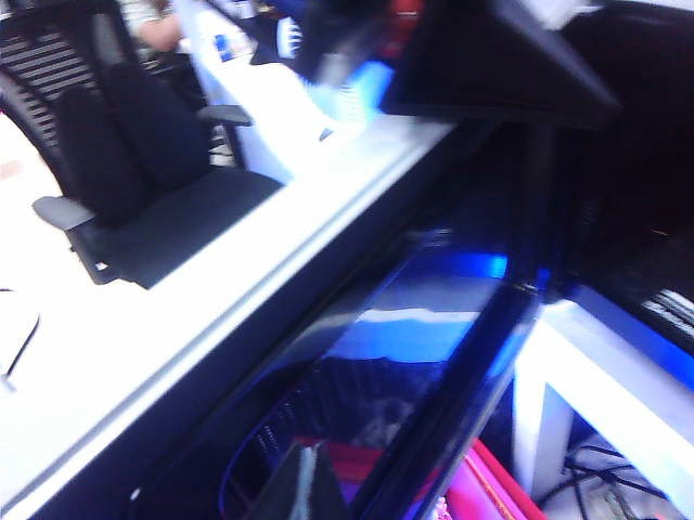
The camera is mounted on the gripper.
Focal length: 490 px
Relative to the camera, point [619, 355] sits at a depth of 387 millimetres.
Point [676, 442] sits 344 millimetres from the camera.
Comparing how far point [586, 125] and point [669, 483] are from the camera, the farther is point [669, 483].
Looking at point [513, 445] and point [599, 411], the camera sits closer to point [599, 411].
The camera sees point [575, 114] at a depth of 175 millimetres.
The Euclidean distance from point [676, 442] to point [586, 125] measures 281 millimetres.
